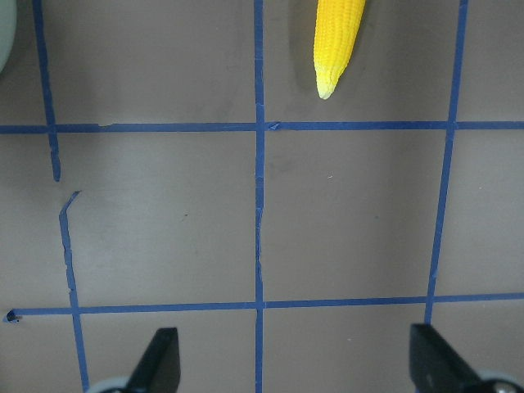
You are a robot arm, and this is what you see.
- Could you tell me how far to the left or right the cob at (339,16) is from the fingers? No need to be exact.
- Right 7 centimeters.
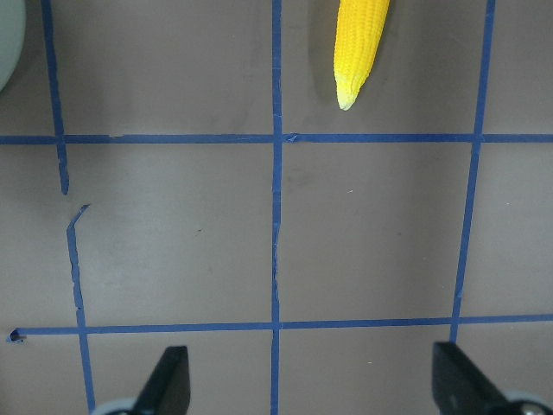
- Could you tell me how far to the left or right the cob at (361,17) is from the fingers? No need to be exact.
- Right 7 centimeters.
